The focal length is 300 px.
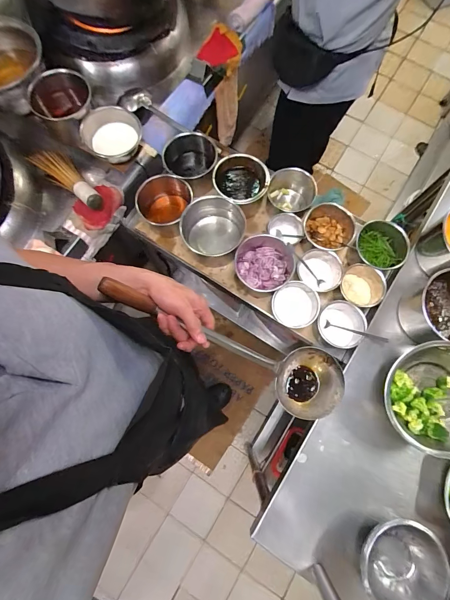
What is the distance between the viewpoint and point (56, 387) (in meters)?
0.27

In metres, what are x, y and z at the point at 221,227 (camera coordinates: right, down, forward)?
(-0.010, -0.212, 0.886)

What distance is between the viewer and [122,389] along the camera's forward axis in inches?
14.11

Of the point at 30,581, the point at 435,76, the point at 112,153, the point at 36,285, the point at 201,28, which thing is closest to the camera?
the point at 30,581

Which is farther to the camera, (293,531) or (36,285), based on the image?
(293,531)

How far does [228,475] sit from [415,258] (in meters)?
1.21

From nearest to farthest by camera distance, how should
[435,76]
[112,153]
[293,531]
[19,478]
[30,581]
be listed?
1. [30,581]
2. [19,478]
3. [293,531]
4. [112,153]
5. [435,76]

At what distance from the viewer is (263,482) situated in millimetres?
953

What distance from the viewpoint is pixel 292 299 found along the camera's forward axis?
2.652 feet

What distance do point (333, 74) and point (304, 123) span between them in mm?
399

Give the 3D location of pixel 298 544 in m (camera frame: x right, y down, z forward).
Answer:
(0.158, 0.529, 0.657)

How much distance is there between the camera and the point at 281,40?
0.89 m

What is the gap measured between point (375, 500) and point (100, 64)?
1451mm

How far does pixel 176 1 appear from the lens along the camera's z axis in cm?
93.7

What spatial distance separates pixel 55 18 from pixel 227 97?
56.4 cm

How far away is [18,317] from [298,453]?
65.4 centimetres

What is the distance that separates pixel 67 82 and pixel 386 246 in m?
1.04

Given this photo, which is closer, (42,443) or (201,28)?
(42,443)

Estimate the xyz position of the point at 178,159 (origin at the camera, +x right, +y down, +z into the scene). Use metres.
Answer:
(-0.147, -0.446, 0.964)

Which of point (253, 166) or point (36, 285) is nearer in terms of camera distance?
point (36, 285)

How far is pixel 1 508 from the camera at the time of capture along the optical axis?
199 millimetres

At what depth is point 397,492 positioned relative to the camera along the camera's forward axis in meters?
0.69

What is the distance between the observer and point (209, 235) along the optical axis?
0.89 m
